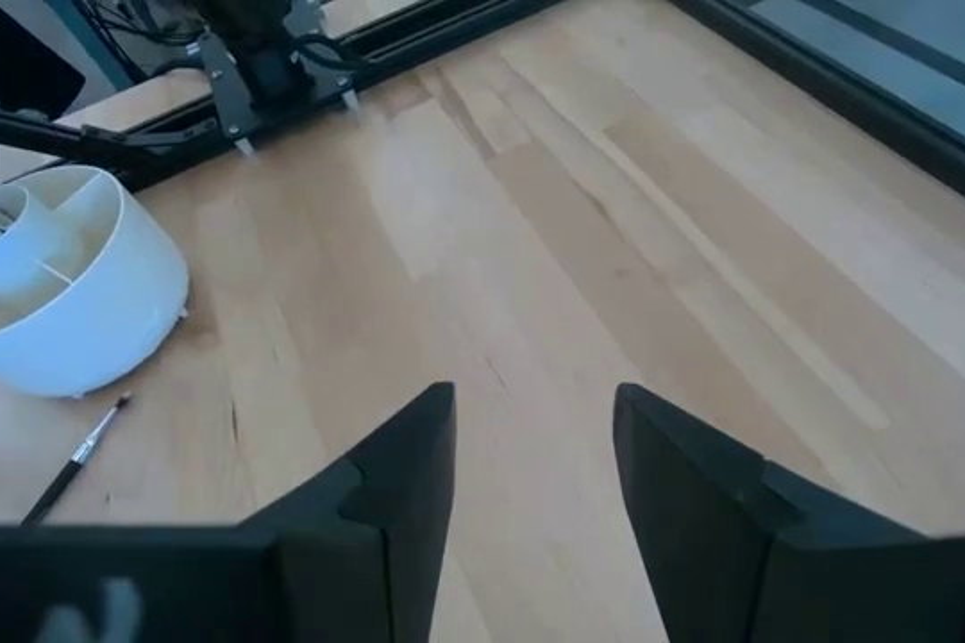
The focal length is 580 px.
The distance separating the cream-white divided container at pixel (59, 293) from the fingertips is 0.380m.
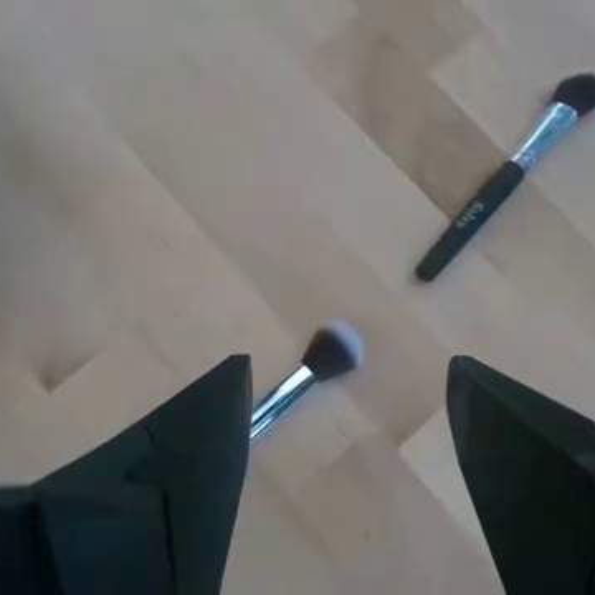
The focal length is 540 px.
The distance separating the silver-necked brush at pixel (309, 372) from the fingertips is 0.128m.
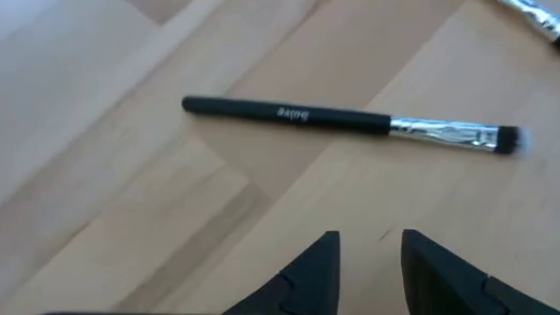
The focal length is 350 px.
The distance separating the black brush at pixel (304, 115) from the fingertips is 0.055m.
